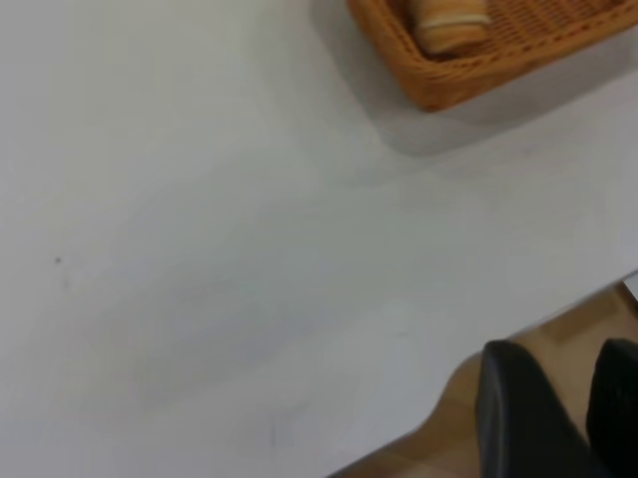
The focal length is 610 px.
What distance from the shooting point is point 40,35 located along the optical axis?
54.6cm

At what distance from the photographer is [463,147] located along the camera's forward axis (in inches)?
19.21

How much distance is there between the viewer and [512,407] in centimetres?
9.8

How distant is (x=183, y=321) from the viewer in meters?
0.435

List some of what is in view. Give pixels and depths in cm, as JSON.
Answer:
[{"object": "bread", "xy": [451, 25], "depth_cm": 46.6}, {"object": "basket", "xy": [479, 81], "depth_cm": 42.0}]

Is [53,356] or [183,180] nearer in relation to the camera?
[53,356]

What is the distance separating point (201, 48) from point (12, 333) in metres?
0.279

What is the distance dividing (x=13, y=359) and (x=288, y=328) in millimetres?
191

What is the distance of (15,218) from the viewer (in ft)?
1.551

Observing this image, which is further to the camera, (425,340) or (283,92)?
(283,92)

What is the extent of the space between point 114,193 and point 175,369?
0.153m

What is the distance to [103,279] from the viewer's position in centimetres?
45.0

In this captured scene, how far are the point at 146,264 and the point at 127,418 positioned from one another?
0.111 m

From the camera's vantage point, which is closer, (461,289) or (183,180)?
(461,289)

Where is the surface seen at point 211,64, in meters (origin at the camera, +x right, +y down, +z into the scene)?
(-0.098, -0.158, 0.529)

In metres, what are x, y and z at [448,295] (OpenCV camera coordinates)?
(0.088, 0.035, 0.437)

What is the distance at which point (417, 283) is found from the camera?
1.448 feet

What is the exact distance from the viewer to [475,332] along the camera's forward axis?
42.6cm
